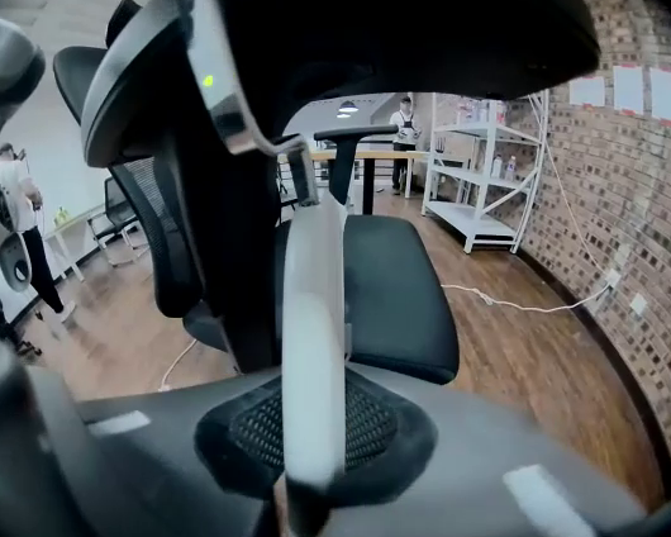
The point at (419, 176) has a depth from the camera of 318cm.
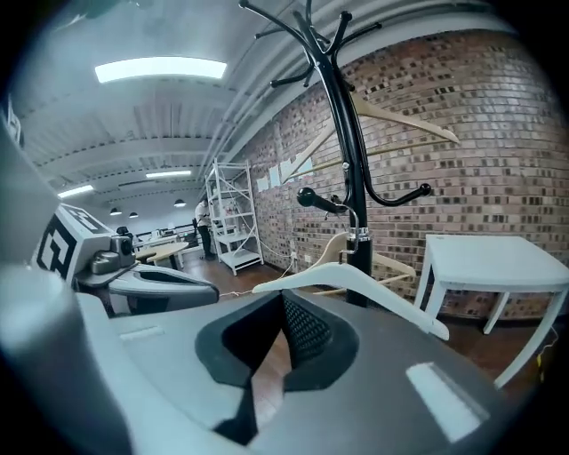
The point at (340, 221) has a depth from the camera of 125cm.
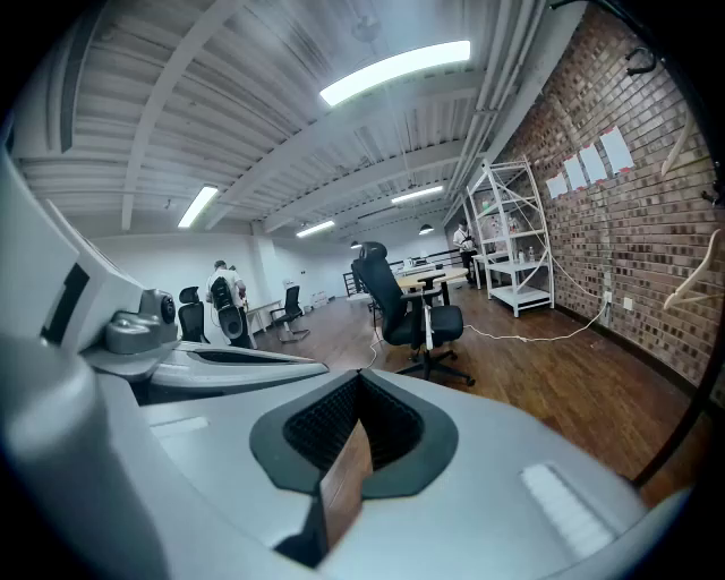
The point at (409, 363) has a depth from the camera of 159cm.
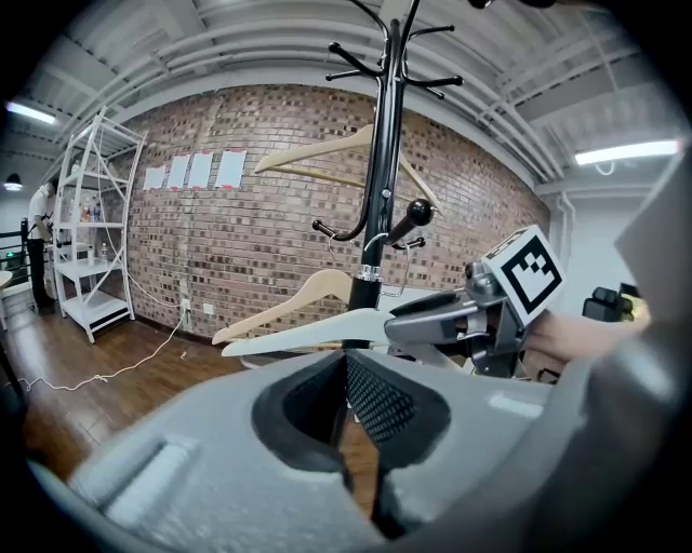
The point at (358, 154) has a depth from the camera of 111cm.
